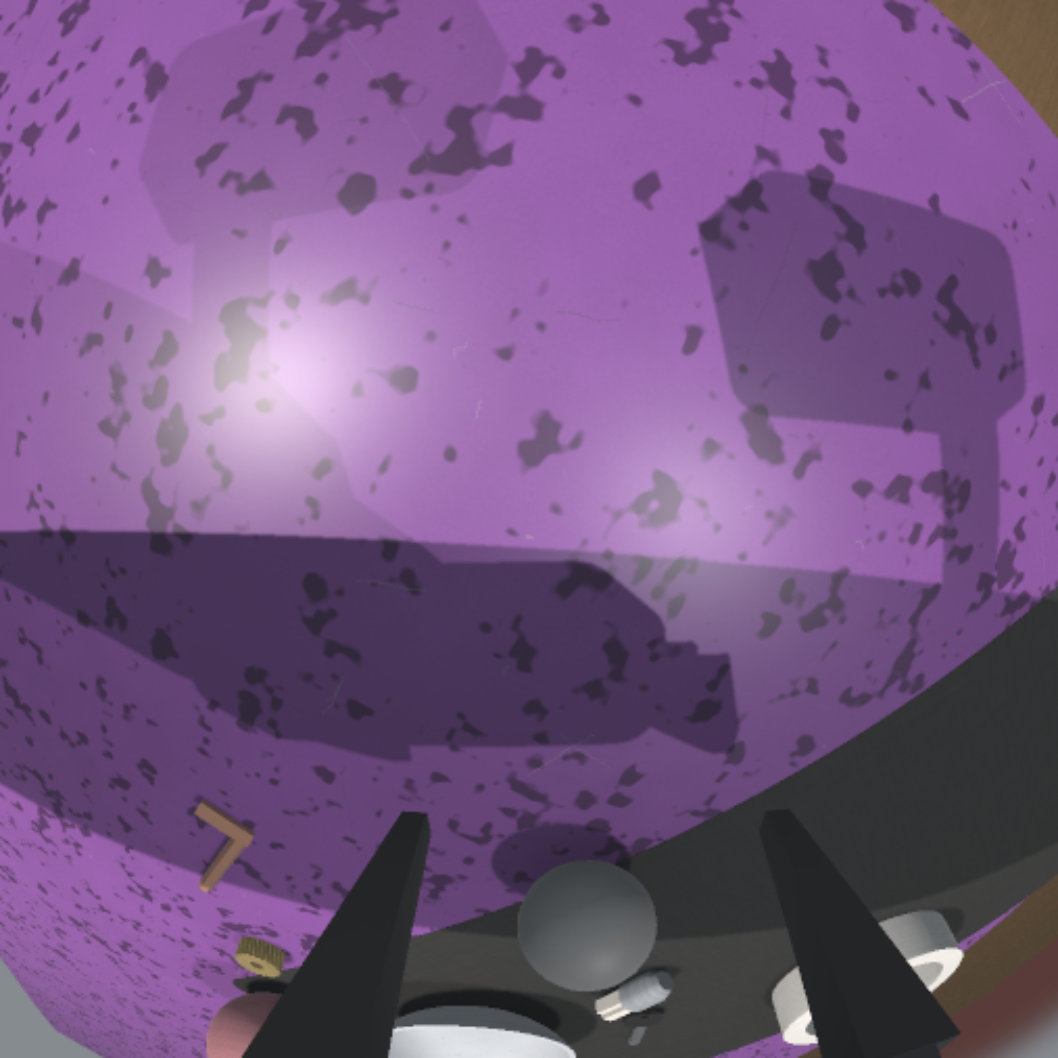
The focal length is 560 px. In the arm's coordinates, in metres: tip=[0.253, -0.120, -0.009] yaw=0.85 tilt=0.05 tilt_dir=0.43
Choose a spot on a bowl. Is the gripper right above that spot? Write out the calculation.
Bowl: pixel (476, 1046)
Spot straight below the gripper: (591, 764)
Offset right in the image ~ -0.048 m
Offset up in the image ~ -0.209 m
Image right, in the arm's axes = (cos(yaw), sin(yaw)) = (cos(0.85), sin(0.85)) = (0.660, 0.751)
Image up, in the arm's axes = (-sin(yaw), cos(yaw)) = (-0.751, 0.660)
Move = offset right * image right + offset up * image up = -0.048 * (0.660, 0.751) + (-0.209) * (-0.751, 0.660) = (0.125, -0.174) m
Goal = tip + move = (0.253, -0.120) + (0.125, -0.174) = (0.378, -0.294) m
Length of the move = sqrt(0.125**2 + (-0.174)**2) = 0.214 m
Lined up (within 0.02 m)? 0.214 >= 0.02, so no
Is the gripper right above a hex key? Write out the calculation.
Hex key: pixel (230, 848)
Spot straight below the gripper: (591, 764)
Offset right in the image ~ -0.114 m
Offset up in the image ~ -0.040 m
Image right, in the arm's axes = (cos(yaw), sin(yaw)) = (cos(0.85), sin(0.85)) = (0.660, 0.751)
Image up, in the arm's axes = (-sin(yaw), cos(yaw)) = (-0.751, 0.660)
Move = offset right * image right + offset up * image up = -0.114 * (0.660, 0.751) + (-0.040) * (-0.751, 0.660) = (-0.045, -0.112) m
Goal = tip + move = (0.253, -0.120) + (-0.045, -0.112) = (0.208, -0.232) m
Length of the move = sqrt((-0.045)**2 + (-0.112)**2) = 0.121 m
Lined up (within 0.02 m)? 0.121 >= 0.02, so no
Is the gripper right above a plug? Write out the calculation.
Plug: pixel (635, 996)
Spot straight below the gripper: (591, 764)
Offset right in the image ~ 0.024 m
Offset up in the image ~ -0.126 m
Image right, in the arm's axes = (cos(yaw), sin(yaw)) = (cos(0.85), sin(0.85)) = (0.660, 0.751)
Image up, in the arm's axes = (-sin(yaw), cos(yaw)) = (-0.751, 0.660)
Move = offset right * image right + offset up * image up = 0.024 * (0.660, 0.751) + (-0.126) * (-0.751, 0.660) = (0.110, -0.065) m
Goal = tip + move = (0.253, -0.120) + (0.110, -0.065) = (0.363, -0.185) m
Length of the move = sqrt(0.110**2 + (-0.065)**2) = 0.128 m
Lined up (within 0.02 m)? 0.128 >= 0.02, so no
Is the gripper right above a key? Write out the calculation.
Key: pixel (641, 1021)
Spot straight below the gripper: (591, 764)
Offset right in the image ~ 0.034 m
Offset up in the image ~ -0.178 m
Image right, in the arm's axes = (cos(yaw), sin(yaw)) = (cos(0.85), sin(0.85)) = (0.660, 0.751)
Image up, in the arm's axes = (-sin(yaw), cos(yaw)) = (-0.751, 0.660)
Move = offset right * image right + offset up * image up = 0.034 * (0.660, 0.751) + (-0.178) * (-0.751, 0.660) = (0.156, -0.092) m
Goal = tip + move = (0.253, -0.120) + (0.156, -0.092) = (0.409, -0.212) m
Length of the move = sqrt(0.156**2 + (-0.092)**2) = 0.181 m
Lined up (within 0.02 m)? 0.181 >= 0.02, so no
